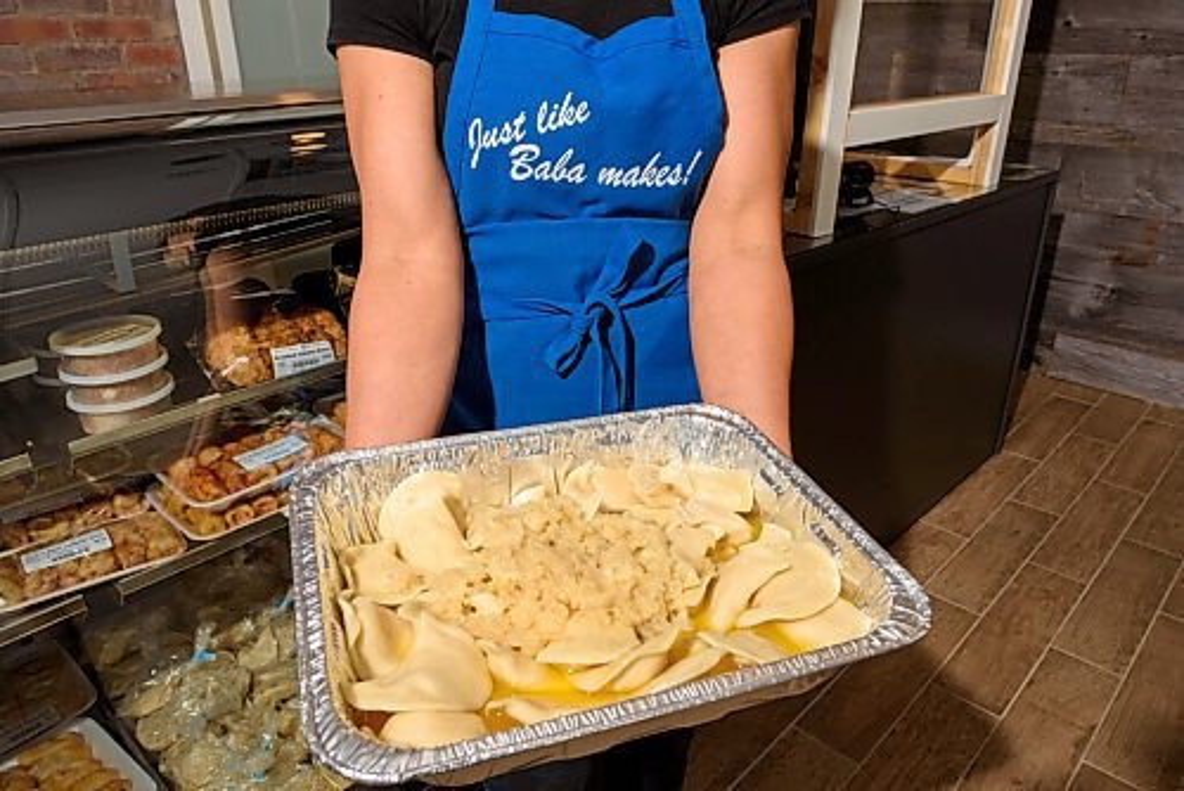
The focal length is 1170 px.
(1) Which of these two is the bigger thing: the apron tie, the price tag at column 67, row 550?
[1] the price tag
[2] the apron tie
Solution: [2]
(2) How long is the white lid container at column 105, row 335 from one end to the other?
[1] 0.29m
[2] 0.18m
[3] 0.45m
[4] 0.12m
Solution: [4]
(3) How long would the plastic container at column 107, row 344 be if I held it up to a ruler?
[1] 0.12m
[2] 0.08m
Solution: [1]
